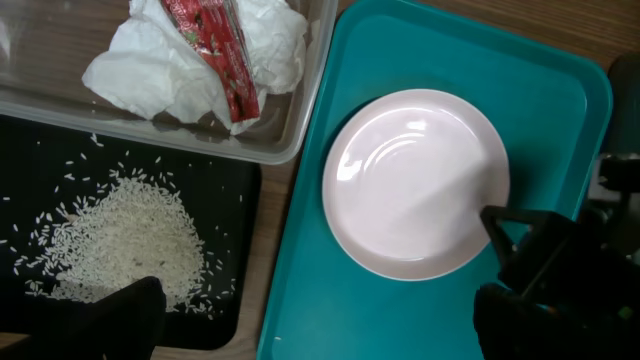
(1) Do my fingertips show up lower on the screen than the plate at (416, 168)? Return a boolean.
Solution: True
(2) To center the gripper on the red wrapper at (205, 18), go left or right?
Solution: left
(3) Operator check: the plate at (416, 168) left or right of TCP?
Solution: right
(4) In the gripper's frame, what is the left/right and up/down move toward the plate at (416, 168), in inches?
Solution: 3.8 right, 2.4 down
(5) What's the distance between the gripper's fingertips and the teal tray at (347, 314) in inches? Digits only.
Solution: 10.7
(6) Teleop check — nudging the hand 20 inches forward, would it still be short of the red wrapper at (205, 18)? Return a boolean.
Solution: False
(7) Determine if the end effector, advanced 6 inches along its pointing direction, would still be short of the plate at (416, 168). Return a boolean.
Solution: True
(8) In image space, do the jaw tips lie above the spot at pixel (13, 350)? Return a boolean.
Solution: True
